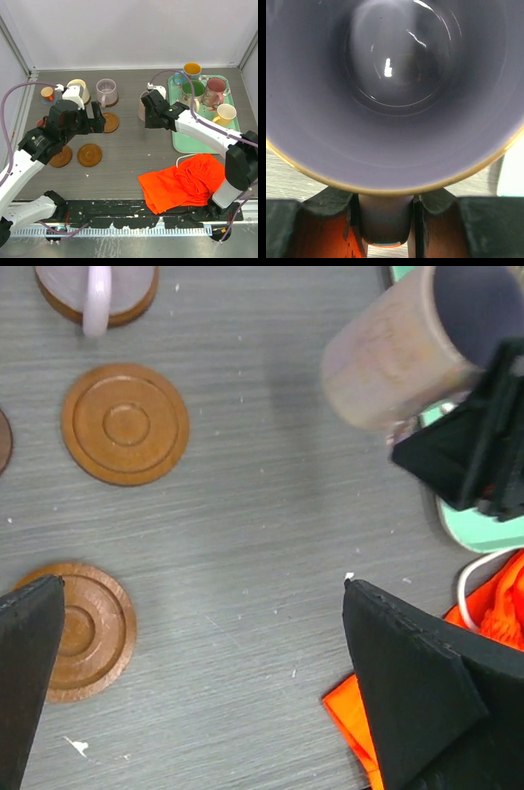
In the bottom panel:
How far must I translate sideways so my jaws align with the coasters at (x=125, y=425)? Roughly is fine.
left: 7 cm
Tell me whether the jaws would still fall short of the coasters at (x=125, y=425) once pushed 10 cm along their axis. (yes/no)
yes
